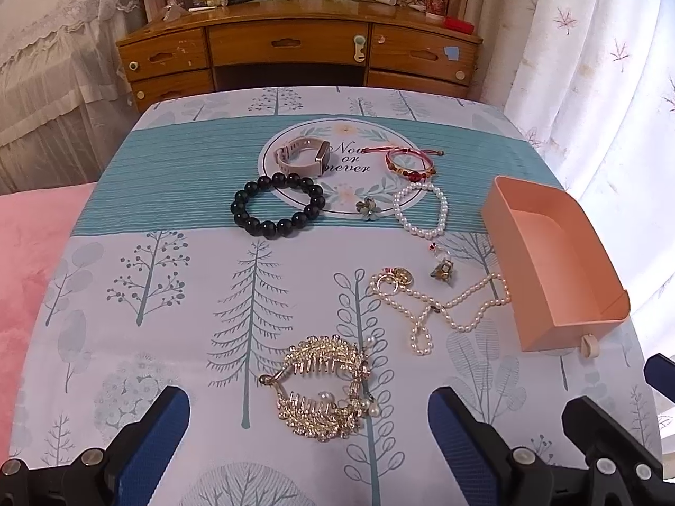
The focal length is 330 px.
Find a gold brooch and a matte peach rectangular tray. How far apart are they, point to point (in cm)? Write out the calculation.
Gold brooch: at (322, 419), depth ≈ 21.3 cm
Matte peach rectangular tray: at (566, 288), depth ≈ 26.3 cm
Gap across the image ≈ 27.7 cm
Depth gap = 26.3 − 21.3 = 5.0 cm
Straight-line distance = √(gap across the image² + depth gap²) = √(27.7² + 5.0²) = 28.1 cm
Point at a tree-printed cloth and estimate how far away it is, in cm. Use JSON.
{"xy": [160, 295], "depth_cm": 26.8}
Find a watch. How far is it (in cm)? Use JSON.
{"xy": [284, 154], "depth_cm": 35.6}
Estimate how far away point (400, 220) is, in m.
0.306
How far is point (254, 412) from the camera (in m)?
0.217
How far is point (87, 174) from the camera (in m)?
1.092
